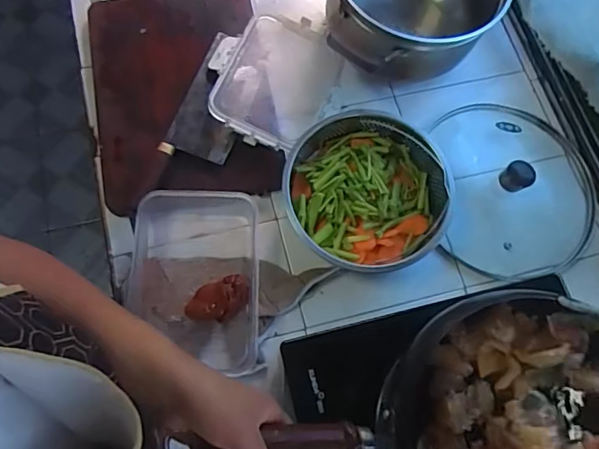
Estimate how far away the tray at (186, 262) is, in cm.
64.7
